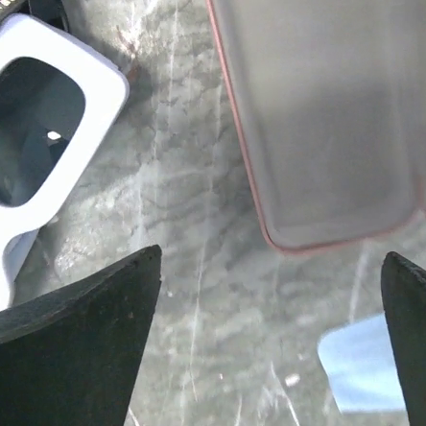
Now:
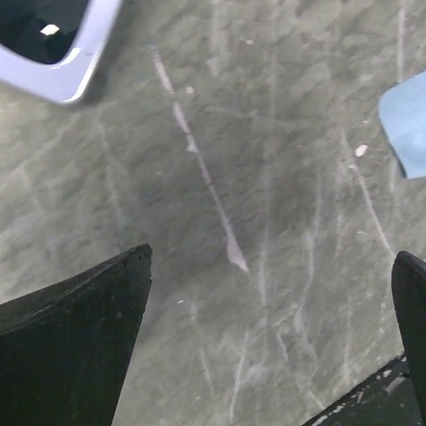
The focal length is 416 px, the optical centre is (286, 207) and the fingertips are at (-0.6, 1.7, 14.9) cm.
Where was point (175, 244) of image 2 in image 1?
out of view
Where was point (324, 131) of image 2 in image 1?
[250, 365]
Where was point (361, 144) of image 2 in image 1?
[293, 375]
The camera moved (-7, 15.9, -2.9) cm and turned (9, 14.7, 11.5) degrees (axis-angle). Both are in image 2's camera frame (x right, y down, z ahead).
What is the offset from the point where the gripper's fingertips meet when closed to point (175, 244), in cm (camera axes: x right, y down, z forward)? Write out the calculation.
In image 1: out of view, so can't triangulate
Depth ≈ 19.1 cm
Right of the camera = (x − centre x) × depth / focal length = (175 − 286) × 19.1 / 416 = -5.1 cm
Down from the camera = (y − centre y) × depth / focal length = (244 − 207) × 19.1 / 416 = 1.7 cm
Offset = (right, down, depth) − fingertips = (-5.1, 1.7, 19.1) − (-0.6, 1.7, 14.9) = (-4.5, 0.0, 4.2) cm
Between the fingers? no
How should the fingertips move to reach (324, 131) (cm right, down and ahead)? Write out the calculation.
In image 1: (250, 365)
Lens distortion: small
Corrected for the turn = (250, 365) rotated by (-9, -14.7, -11.5) degrees = (175, 472)
Shift in y = 472 − 131 = 341 px
Pixels from centre = 472 − 207 = 265 px
Depth = (focal length × move down − pixels from centre × move ahead) / shift = (416 × 15.9 − 265 × (-2.9)) / 341 = (6614.4 − (-768.5)) / 341 = 7382.9 / 341 = 21.7 cm
Right of the camera = (x − centre x) × depth / focal length = (324 − 286) × 21.7 / 416 = 2.0 cm
Down from the camera = (y − centre y) × depth / focal length = (131 − 207) × 21.7 / 416 = -4.0 cm
Offset = (right, down, depth) − fingertips = (2.0, -4.0, 21.7) − (-0.6, 1.7, 14.9) = (2.6, -5.7, 6.8) cm
Between the fingers? no
